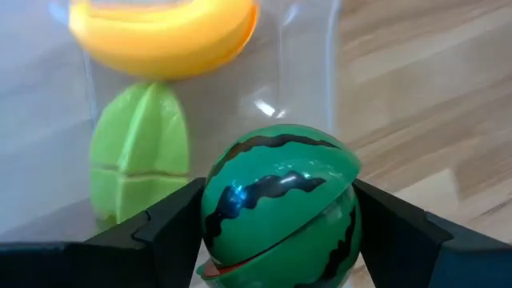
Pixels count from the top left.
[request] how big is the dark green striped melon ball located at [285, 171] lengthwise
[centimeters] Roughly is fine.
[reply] 5 cm.
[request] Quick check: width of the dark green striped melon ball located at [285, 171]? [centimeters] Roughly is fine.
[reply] 3 cm.
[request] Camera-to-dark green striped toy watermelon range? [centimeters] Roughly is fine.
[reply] 7 cm.
